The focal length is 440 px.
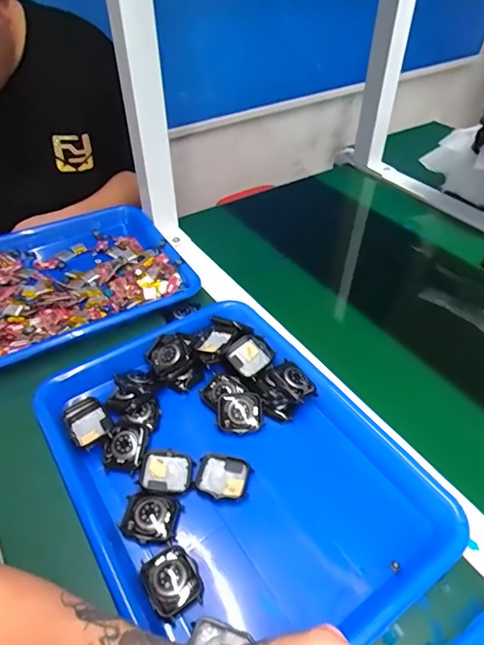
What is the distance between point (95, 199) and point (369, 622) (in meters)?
0.785

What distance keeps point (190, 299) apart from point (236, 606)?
1.052 feet

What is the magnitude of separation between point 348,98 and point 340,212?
0.667 m

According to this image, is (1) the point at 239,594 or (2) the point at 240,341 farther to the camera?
(2) the point at 240,341

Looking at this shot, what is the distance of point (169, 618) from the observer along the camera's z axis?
0.305 metres

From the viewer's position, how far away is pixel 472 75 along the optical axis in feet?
5.395

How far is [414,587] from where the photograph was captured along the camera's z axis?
0.995 feet

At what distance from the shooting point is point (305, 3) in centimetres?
112.9

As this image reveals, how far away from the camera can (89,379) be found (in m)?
0.444

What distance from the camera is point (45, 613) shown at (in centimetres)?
25.6

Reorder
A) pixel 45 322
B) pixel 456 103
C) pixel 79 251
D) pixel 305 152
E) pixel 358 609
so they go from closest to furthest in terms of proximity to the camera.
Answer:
1. pixel 358 609
2. pixel 45 322
3. pixel 79 251
4. pixel 305 152
5. pixel 456 103

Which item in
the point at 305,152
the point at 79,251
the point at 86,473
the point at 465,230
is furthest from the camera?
the point at 305,152

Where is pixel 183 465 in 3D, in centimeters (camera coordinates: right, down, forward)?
(-5.2, 12.6, 38.7)

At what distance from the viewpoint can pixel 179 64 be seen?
1026mm

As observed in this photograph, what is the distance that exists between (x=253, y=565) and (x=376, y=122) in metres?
0.713

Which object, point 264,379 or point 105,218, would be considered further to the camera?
point 105,218

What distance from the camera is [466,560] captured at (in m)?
0.342

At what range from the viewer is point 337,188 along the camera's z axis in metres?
0.839

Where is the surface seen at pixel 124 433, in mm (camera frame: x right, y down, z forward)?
(-107, 100, 396)

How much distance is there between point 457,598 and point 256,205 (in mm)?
631

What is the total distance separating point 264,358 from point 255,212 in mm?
428

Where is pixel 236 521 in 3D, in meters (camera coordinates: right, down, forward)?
(-0.004, 0.162, 0.359)

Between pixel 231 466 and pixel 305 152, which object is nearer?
pixel 231 466
